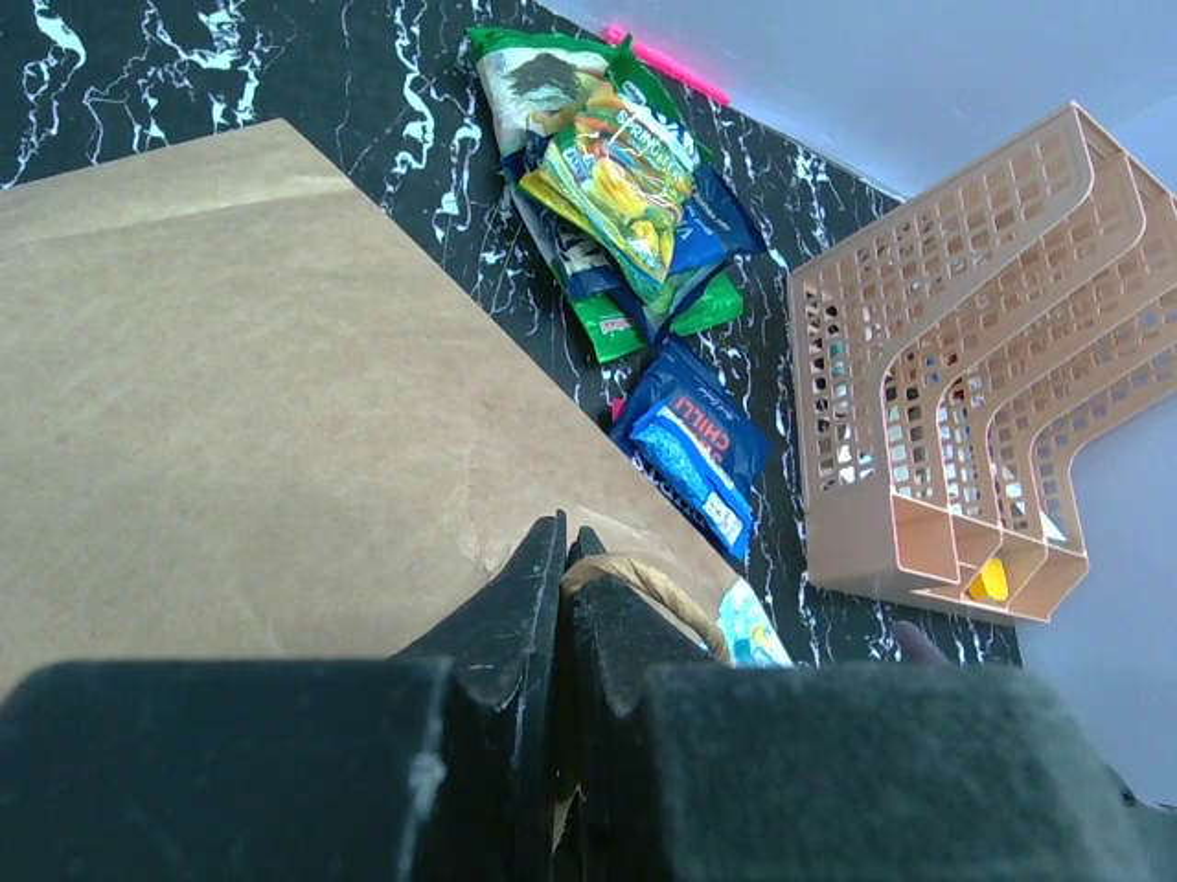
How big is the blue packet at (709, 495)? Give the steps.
True span ≈ 12.4 cm
Opposite edges: (643, 414), (748, 543)
Span in the image = √((748 - 643)² + (543 - 414)²) = 166 px
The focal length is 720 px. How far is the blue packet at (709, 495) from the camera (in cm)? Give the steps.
Distance = focal length × true span / span in the image = 720 × 12.4 / 166 = 53.8 cm
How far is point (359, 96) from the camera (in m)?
0.512
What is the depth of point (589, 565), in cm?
11.6
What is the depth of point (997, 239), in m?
0.545
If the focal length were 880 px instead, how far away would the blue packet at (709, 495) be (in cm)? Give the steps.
Distance = focal length × true span / span in the image = 880 × 12.4 / 166 = 65.7 cm
